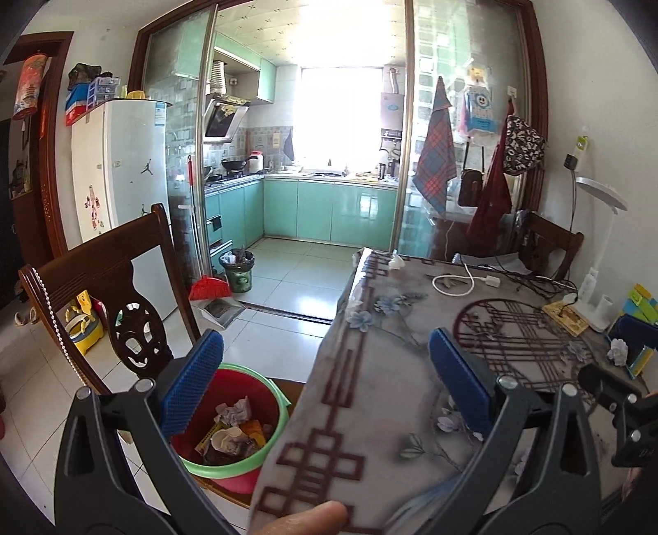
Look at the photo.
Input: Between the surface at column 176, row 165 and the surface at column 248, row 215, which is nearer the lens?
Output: surface at column 176, row 165
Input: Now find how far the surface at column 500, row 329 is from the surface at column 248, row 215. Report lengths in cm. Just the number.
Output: 255
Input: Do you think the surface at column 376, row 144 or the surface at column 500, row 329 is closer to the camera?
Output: surface at column 500, row 329
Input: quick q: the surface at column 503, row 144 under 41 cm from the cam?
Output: No.
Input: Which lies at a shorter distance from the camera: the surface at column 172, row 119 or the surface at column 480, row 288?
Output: surface at column 480, row 288
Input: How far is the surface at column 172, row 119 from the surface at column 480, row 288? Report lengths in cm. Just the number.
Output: 195
